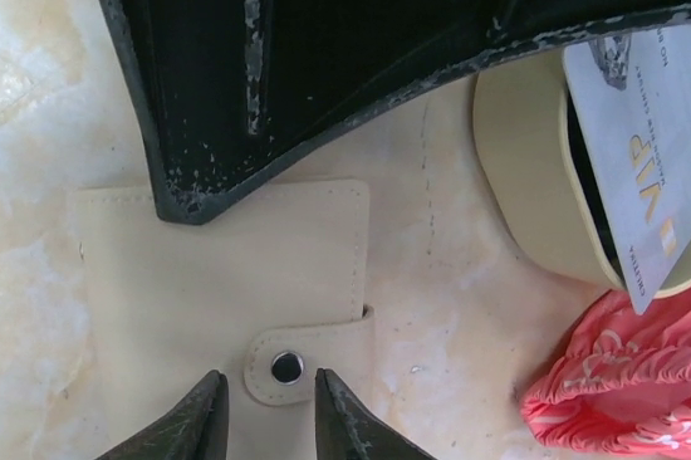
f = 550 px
1. In 3D, how far are the fingertips from the thin rectangular plastic credit cards at [663, 138]?
137 millimetres
2. Figure out whether the oval cream-walled dish at [519, 164] lies left or right of the hand.
Right
3. how far r the fingers from the card holder at [167, 289]
37 millimetres
4. How far is the oval cream-walled dish at [519, 164] in front of your fingers, counting only the gripper's forward direction?
56 millimetres
